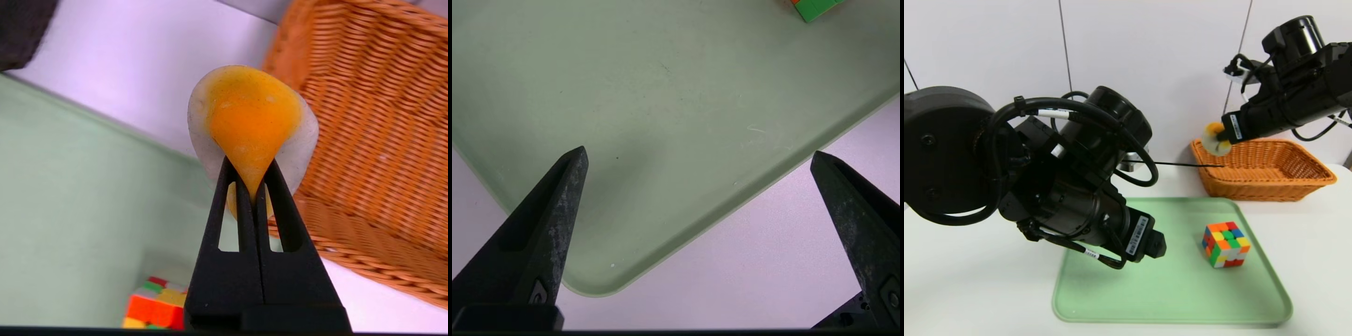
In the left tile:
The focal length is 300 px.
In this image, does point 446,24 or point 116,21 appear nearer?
point 446,24

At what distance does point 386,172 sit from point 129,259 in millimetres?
269

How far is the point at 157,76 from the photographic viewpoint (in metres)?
0.318

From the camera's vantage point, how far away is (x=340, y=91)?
31.1 cm

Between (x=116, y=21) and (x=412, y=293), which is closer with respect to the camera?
(x=412, y=293)

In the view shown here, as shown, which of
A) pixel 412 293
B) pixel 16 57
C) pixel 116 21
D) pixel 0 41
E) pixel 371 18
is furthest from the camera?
pixel 116 21

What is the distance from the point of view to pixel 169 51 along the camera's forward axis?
1.055 feet

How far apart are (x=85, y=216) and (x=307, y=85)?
0.853 ft

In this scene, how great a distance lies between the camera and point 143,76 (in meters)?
0.319

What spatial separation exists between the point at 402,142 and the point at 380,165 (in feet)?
0.107

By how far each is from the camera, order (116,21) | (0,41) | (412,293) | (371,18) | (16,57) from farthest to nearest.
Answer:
(116,21) → (16,57) → (0,41) → (371,18) → (412,293)

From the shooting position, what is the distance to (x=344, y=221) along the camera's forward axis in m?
0.270

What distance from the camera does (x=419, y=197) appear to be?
0.985ft

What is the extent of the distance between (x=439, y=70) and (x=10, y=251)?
0.432m

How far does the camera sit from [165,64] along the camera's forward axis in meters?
0.320

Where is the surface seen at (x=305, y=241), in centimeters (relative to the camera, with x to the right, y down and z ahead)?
(2.1, 1.9, 8.0)

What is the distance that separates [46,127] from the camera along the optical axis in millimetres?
309

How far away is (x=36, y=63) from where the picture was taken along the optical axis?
1.047 feet

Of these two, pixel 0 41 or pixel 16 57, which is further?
pixel 16 57

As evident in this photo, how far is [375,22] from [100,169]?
281mm

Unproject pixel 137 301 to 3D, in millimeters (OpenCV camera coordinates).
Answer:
(-68, 106, 236)

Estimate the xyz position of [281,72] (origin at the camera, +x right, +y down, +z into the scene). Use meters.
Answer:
(0.046, -0.077, 0.245)

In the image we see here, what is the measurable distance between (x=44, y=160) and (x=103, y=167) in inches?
2.43
